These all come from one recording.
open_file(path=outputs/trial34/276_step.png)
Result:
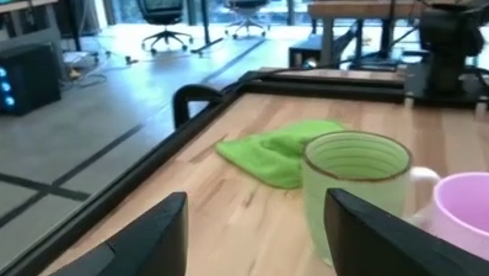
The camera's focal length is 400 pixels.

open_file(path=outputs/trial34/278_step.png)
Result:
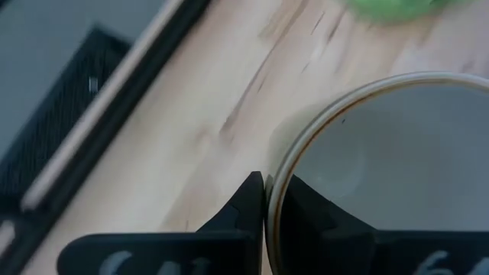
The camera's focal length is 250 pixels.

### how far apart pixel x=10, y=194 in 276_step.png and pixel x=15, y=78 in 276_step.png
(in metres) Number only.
1.39

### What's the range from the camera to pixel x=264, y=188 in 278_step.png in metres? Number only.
0.09

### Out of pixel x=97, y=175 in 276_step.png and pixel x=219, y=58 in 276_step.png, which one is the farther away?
pixel x=219, y=58 in 276_step.png

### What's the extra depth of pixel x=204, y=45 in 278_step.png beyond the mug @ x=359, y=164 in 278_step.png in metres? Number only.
0.17

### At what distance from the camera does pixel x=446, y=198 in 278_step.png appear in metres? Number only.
0.12

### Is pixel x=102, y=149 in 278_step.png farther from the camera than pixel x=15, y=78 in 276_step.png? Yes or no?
no

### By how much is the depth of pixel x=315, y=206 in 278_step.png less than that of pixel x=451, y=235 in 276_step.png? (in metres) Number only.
0.21

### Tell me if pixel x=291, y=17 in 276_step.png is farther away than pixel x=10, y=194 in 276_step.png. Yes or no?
yes

